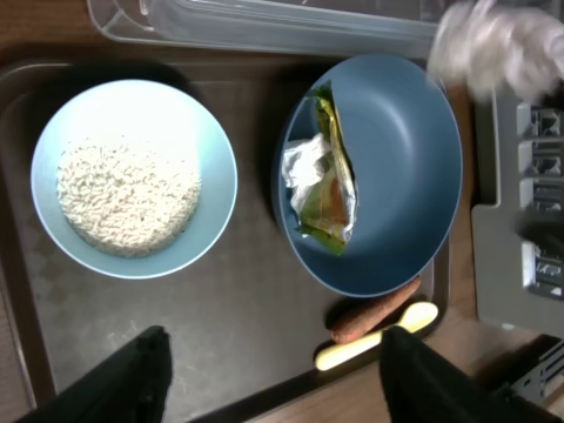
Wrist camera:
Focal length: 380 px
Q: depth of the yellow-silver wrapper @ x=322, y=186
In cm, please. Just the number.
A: 31.1
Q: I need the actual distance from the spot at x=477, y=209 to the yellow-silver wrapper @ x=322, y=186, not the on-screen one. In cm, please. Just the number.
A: 24.8
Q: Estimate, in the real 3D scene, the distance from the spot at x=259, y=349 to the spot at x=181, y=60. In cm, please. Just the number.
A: 24.7
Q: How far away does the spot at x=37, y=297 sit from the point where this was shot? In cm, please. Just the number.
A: 24.8
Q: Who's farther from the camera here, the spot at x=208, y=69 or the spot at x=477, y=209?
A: spot at x=477, y=209
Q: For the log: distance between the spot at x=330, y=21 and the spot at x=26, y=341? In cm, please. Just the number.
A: 28.3
